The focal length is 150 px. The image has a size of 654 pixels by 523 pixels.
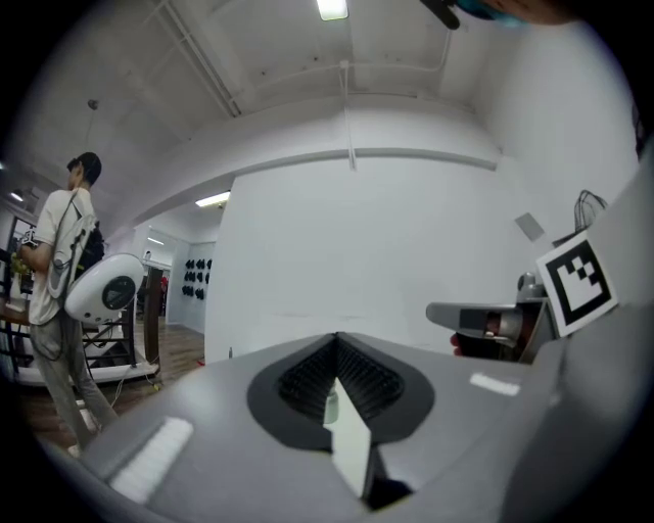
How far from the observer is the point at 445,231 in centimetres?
76.4

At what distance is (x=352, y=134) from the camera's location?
104.1 cm

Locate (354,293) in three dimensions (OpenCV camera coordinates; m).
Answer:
(0.131, 0.171, 0.771)

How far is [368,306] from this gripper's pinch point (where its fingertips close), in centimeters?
68.5

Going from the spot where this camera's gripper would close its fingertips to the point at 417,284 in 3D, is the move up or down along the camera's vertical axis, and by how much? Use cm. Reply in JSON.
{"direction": "down", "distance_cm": 7.1}

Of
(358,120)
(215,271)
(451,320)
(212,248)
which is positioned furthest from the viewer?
(212,248)

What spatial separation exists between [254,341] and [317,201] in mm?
942

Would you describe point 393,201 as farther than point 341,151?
No

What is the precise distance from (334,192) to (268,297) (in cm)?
77.0

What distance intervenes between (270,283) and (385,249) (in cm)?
68.1

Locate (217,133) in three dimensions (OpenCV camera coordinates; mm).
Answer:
(-1626, -1864, 1573)

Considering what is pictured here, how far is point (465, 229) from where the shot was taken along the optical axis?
0.743m

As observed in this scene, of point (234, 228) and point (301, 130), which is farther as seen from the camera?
point (301, 130)

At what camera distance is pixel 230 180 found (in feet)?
4.085

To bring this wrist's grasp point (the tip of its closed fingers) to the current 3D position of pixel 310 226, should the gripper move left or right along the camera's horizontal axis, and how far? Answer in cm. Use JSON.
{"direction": "left", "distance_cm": 11.8}

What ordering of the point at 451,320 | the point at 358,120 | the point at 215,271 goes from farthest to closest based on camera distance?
the point at 358,120
the point at 215,271
the point at 451,320

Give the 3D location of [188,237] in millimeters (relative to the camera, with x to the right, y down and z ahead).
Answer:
(-4192, -686, 3670)

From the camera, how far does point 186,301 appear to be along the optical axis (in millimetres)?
3364

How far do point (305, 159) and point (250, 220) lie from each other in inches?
24.40

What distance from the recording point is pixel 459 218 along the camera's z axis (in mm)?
768

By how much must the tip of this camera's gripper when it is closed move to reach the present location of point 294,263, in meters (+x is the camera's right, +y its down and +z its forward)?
(-0.200, -0.038, 0.761)

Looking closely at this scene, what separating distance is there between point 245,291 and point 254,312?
0.144 m

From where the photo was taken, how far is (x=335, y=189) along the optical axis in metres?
0.955

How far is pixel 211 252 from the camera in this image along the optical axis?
3.580 metres

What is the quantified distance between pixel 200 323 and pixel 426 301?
183.65 inches

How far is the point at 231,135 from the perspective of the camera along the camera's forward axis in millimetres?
1439

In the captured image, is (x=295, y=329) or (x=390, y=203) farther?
(x=390, y=203)
